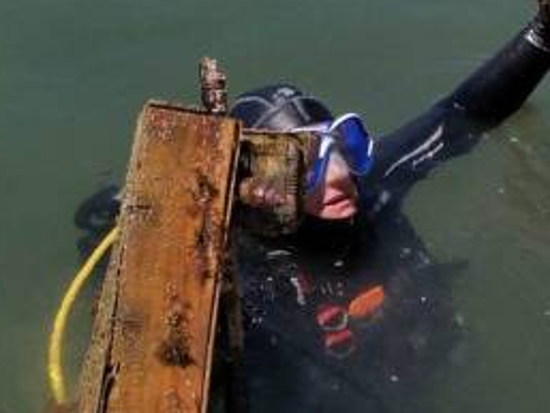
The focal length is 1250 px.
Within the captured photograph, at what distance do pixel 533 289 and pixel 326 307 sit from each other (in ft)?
3.03

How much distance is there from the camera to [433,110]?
14.4ft

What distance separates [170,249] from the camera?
268 cm

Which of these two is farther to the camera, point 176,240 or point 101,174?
point 101,174

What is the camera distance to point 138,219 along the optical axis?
272 centimetres

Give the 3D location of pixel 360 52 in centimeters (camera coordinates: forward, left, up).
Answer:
(519, -36, 64)

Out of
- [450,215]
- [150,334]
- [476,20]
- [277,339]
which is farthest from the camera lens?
[476,20]

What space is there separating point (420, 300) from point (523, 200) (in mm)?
768

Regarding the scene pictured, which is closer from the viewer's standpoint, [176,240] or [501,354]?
[176,240]

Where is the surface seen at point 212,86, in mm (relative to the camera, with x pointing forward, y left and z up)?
(3191, 156, 305)

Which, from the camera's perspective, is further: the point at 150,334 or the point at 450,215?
the point at 450,215

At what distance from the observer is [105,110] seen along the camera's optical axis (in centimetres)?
499

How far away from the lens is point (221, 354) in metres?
3.12

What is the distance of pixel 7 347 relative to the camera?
4.14m

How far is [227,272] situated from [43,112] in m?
2.31

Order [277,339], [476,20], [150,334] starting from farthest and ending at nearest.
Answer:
[476,20] > [277,339] > [150,334]

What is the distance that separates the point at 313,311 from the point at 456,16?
2.14 meters

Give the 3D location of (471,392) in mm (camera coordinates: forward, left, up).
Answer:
(3837, -605, -571)

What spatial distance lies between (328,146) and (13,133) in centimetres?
194

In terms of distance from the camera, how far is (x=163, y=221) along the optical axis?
107 inches

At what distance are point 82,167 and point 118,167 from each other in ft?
0.44

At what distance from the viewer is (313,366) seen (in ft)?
12.1

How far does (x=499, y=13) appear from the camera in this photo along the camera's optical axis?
5.31 meters
